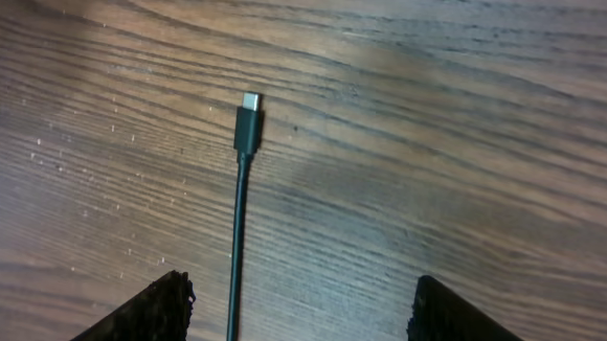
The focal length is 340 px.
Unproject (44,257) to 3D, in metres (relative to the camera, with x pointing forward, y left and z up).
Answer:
(0.216, 0.165, -0.056)

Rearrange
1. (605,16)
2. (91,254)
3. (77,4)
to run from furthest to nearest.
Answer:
(91,254) → (77,4) → (605,16)

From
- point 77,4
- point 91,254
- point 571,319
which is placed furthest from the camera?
point 91,254

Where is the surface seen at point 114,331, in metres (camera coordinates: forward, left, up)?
(0.062, 0.034, -0.029)

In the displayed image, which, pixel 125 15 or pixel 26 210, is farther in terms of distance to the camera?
pixel 26 210

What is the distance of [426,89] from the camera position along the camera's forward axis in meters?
0.14

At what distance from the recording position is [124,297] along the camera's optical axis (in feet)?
0.68

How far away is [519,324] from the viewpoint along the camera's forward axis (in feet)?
0.49

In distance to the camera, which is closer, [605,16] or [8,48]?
[605,16]

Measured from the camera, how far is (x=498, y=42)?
125 millimetres

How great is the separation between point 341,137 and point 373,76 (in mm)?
29

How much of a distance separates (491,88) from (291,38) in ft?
0.27

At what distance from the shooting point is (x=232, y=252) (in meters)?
0.18

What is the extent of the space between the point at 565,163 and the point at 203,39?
0.524 ft

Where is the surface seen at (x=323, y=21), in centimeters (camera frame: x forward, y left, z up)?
(13.9, -0.8, 6.2)

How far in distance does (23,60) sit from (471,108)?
22.6 centimetres

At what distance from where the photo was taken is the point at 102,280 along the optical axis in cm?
20.8

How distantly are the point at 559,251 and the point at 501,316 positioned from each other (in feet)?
0.12

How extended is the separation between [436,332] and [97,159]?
18.5 centimetres

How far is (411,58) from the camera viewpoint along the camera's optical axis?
0.13m

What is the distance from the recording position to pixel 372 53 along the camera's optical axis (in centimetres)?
13.7

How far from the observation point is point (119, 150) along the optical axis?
0.593ft

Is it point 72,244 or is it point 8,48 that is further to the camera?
point 72,244
